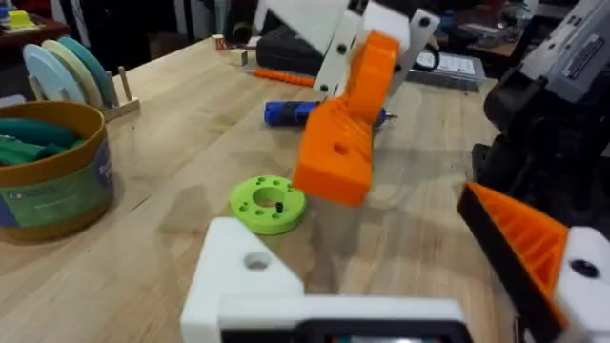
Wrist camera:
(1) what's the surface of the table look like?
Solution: it has a light wood grain look.
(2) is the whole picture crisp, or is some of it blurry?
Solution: some of it is blurry, and the image looks soft overall.
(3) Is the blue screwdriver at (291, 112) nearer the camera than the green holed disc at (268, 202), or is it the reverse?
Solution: The green holed disc is closest.
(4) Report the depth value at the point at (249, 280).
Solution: Depth: 12.1 cm.
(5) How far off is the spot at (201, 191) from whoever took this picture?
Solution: Around 43.9 cm.
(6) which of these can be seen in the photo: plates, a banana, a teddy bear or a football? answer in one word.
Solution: plates
